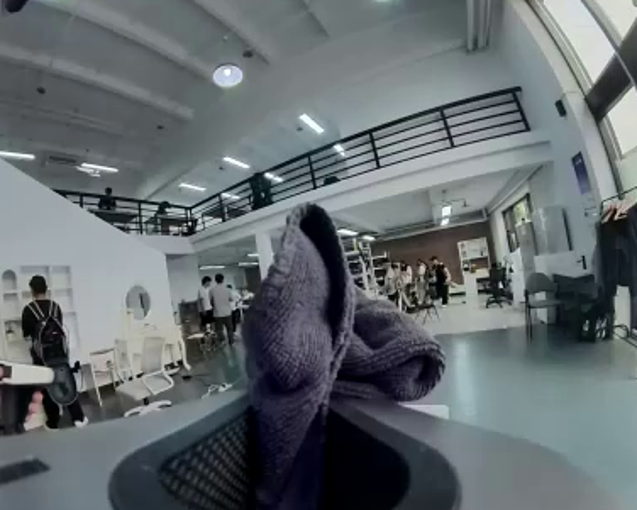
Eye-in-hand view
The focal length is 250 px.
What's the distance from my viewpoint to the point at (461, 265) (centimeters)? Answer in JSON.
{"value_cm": 640.9}
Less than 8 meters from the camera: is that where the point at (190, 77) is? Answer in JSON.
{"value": true}
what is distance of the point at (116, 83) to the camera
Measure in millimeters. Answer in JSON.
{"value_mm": 4021}
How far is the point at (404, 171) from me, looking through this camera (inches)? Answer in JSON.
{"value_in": 154.5}
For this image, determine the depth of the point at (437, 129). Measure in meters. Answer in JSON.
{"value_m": 3.947}
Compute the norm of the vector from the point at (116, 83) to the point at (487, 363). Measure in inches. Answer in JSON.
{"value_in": 322.1}
